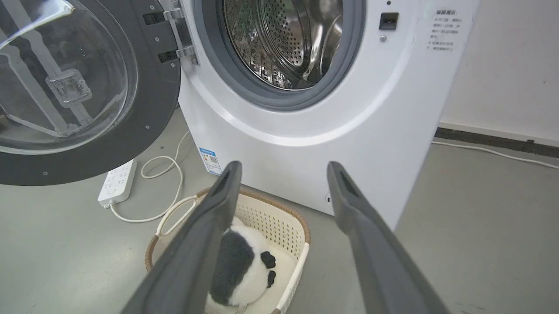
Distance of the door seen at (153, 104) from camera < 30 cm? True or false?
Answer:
false
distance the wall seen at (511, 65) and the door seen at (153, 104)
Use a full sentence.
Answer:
Going straight from the wall seen at (511, 65) to the door seen at (153, 104) covers 101.3 cm.
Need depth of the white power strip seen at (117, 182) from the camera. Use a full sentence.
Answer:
The white power strip seen at (117, 182) is at a depth of 78.5 cm.
